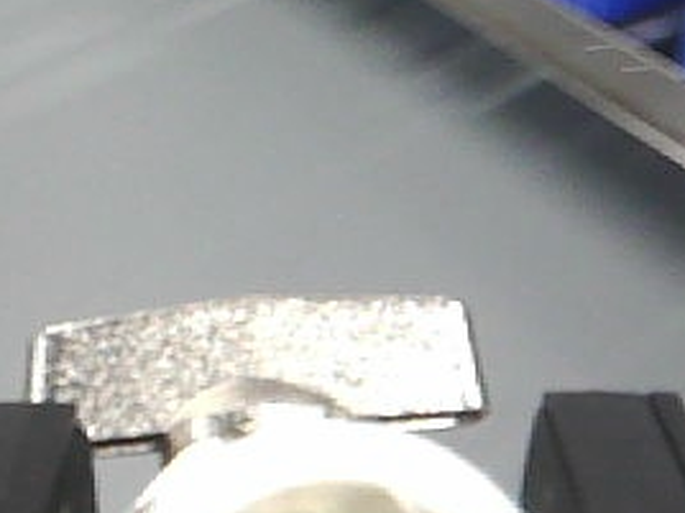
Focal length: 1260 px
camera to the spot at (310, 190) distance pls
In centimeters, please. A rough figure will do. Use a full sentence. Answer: The camera is separated from the spot at (310, 190) by 176 centimeters.
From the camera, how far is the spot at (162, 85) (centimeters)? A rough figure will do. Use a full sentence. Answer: The range from the camera to the spot at (162, 85) is 195 centimeters.
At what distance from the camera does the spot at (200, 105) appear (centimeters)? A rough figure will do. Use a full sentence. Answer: The spot at (200, 105) sits 191 centimeters from the camera.
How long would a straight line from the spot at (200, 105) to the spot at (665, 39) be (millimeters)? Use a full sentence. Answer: The 3D distance between the spot at (200, 105) and the spot at (665, 39) comes to 704 millimeters.
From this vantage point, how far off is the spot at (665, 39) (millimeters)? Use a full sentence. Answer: Measured from the camera, the spot at (665, 39) is 1574 millimeters away.
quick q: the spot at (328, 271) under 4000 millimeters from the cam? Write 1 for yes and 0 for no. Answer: 1
